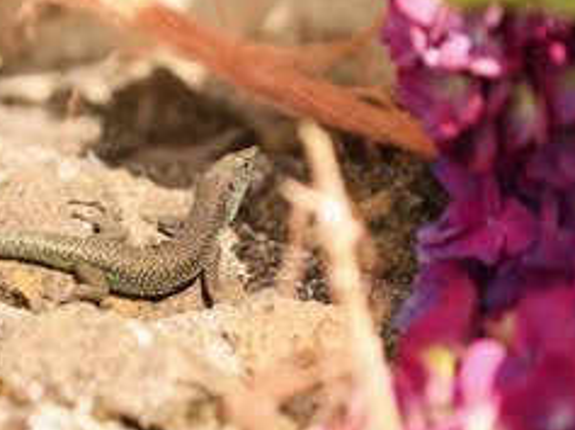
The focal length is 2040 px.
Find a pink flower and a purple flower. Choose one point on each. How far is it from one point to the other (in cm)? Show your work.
Pink flower: at (476, 219), depth ≈ 62.2 cm
Purple flower: at (559, 416), depth ≈ 55.1 cm
Offset across the image ≈ 5.5 cm
Depth offset = 62.2 - 55.1 = 7.1 cm
Straight-line distance = √(offset across the image² + depth offset²) = √(5.5² + 7.1²) = 9.0 cm
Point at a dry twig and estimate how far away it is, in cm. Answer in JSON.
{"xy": [350, 295], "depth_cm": 58.6}
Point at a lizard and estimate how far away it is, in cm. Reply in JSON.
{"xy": [115, 249], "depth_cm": 81.5}
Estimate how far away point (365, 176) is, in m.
0.844
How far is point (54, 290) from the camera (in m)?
0.799
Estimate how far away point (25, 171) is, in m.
0.877
